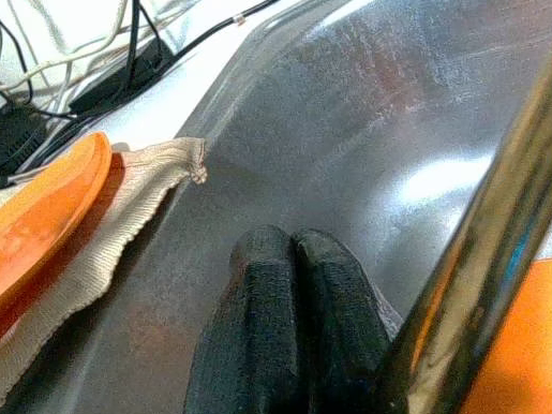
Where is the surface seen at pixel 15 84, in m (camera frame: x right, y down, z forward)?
(-0.381, -0.179, 0.614)

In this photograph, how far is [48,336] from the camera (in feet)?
0.519

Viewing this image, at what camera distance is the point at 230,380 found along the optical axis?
0.057 metres

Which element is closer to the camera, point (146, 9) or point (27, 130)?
point (146, 9)

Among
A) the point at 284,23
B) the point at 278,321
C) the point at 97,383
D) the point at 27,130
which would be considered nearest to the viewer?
the point at 278,321

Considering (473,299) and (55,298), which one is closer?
(473,299)

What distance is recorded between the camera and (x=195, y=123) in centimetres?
28.7

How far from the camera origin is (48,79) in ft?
1.971

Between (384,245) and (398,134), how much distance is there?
90 mm

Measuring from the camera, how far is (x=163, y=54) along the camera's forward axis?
1.572 feet

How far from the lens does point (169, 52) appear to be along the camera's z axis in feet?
1.582

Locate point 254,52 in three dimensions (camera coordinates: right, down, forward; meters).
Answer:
(-0.017, -0.122, 0.342)

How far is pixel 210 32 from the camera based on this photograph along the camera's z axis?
44.5 cm

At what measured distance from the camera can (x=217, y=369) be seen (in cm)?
5.9

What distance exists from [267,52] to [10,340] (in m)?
0.253

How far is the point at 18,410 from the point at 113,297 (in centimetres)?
5.3

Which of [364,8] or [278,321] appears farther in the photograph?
[364,8]

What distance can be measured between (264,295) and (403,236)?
0.312 metres

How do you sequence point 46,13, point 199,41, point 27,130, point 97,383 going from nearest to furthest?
point 97,383, point 199,41, point 46,13, point 27,130

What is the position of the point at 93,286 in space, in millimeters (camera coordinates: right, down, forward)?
(-74, 32, 173)

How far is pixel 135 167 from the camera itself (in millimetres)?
245

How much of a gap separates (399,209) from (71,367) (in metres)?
0.282

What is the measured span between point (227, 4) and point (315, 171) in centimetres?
23.5
